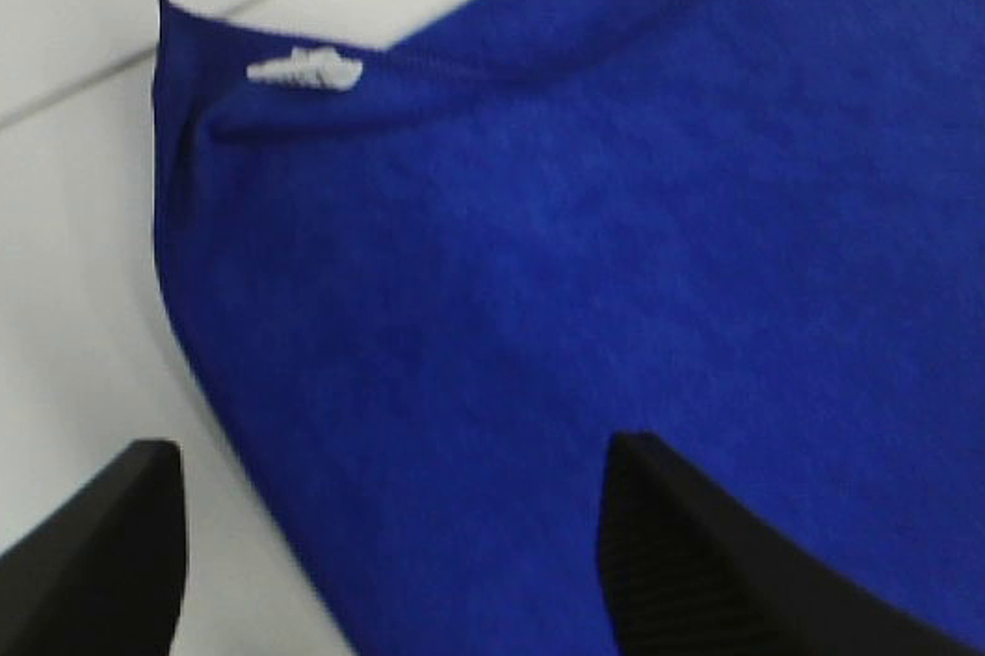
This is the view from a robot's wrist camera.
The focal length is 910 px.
range to the deep blue towel near (662, 190) from gripper tips = 8.8 in
